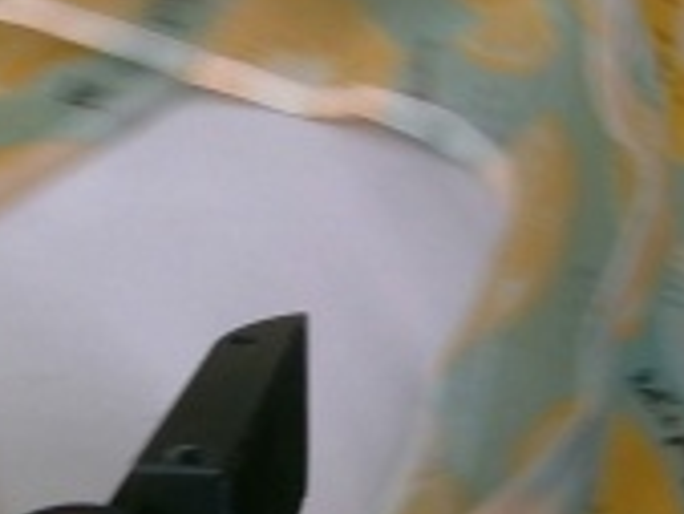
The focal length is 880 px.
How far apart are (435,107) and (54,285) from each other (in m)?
0.084

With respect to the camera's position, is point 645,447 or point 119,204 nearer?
point 645,447

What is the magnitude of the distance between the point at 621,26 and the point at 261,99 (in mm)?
79

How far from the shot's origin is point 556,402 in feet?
0.476

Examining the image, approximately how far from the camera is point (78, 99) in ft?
0.649

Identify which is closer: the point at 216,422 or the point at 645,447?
the point at 216,422

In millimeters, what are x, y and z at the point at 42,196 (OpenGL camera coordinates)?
(-61, 12, -188)

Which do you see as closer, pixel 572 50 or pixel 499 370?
pixel 499 370

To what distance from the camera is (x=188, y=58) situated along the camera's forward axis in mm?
197

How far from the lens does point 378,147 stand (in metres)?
0.184

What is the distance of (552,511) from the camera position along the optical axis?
0.133 metres

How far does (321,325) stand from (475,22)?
7.7cm

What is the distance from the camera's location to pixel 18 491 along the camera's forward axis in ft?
0.505

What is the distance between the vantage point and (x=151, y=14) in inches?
7.73

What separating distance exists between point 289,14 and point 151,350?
7.8 centimetres

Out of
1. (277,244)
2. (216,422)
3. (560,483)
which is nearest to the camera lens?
(216,422)

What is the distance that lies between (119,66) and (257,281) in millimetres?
62

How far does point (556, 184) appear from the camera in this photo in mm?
168

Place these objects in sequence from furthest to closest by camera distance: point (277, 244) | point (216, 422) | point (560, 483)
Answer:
point (277, 244)
point (560, 483)
point (216, 422)

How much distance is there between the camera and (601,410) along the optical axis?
14.2 centimetres

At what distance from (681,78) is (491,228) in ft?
0.178

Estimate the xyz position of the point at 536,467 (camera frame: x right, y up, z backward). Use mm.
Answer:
(31, -34, -138)

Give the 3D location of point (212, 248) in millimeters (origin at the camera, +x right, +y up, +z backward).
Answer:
(-25, 1, -177)
